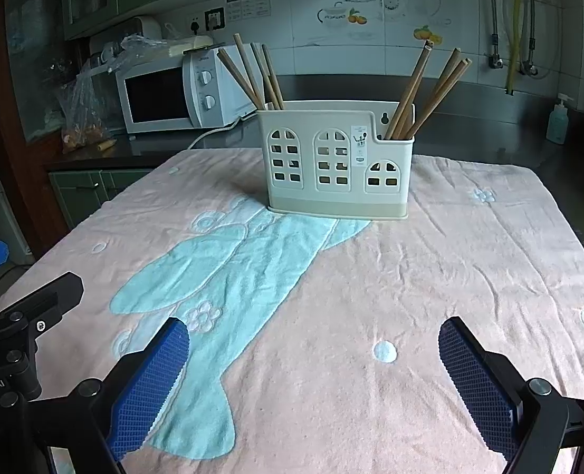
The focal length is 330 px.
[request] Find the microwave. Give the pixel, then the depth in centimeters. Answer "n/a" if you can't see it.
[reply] (180,94), 88.4 centimeters
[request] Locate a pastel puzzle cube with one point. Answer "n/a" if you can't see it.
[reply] n/a
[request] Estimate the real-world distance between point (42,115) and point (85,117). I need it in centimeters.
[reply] 31.7
